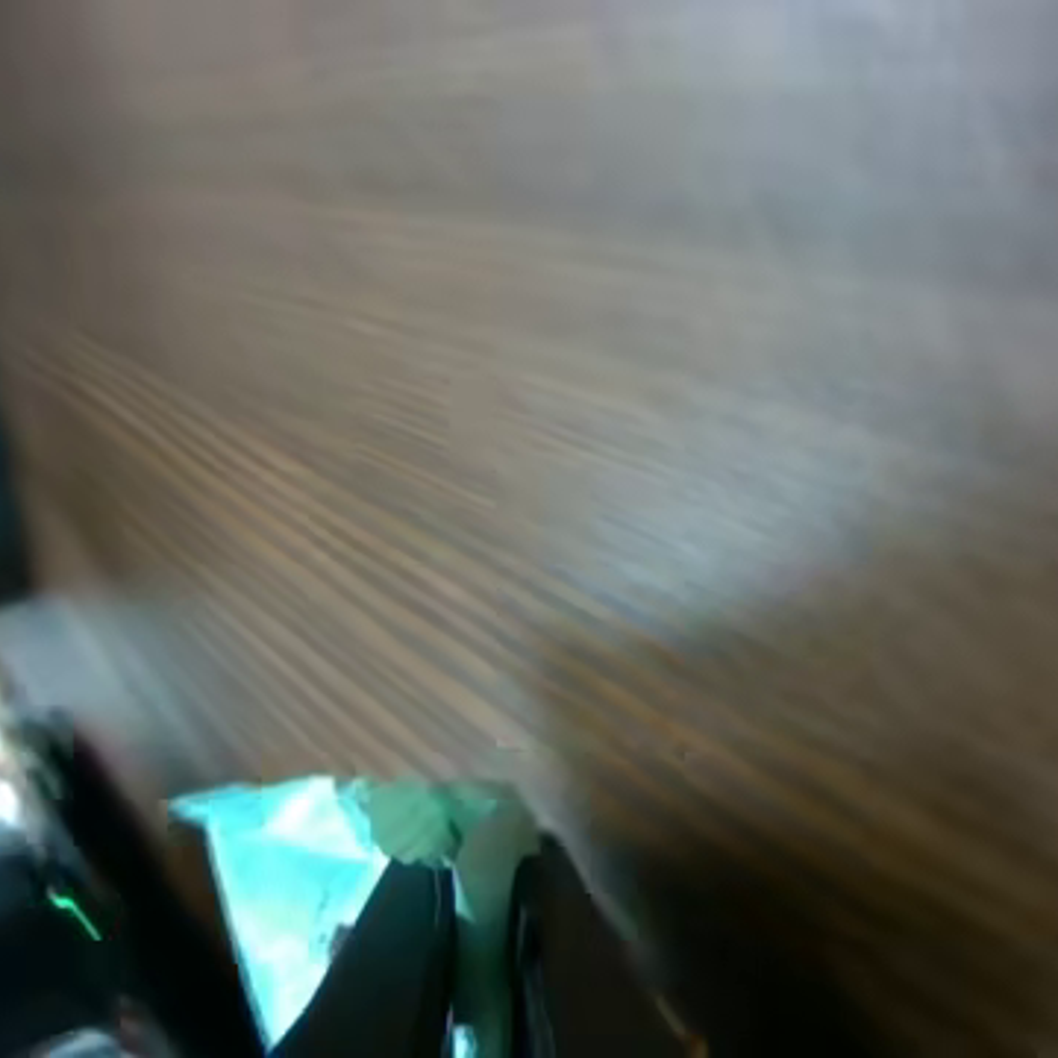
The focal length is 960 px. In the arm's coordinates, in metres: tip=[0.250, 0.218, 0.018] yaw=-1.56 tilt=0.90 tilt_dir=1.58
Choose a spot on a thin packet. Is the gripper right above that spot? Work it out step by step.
Thin packet: pixel (307, 865)
Where the gripper would land: (696, 754)
Error right in the image: about -0.021 m
Error up in the image: about -0.010 m
Image right, in the arm's axes = (cos(yaw), sin(yaw)) = (cos(-1.56), sin(-1.56)) = (0.011, -1.000)
Image up, in the arm's axes = (-sin(yaw), cos(yaw)) = (1.000, 0.011)
Move = error right * image right + error up * image up = -0.021 * (0.011, -1.000) + (-0.010) * (1.000, 0.011) = (-0.010, 0.021) m
Target = tip + move = (0.250, 0.218) + (-0.010, 0.021) = (0.240, 0.239) m
Distance to move = sqrt((-0.010)^2 + 0.021^2) = 0.023 m
Lined up (within 0.02 m)? 0.023 >= 0.02, so no
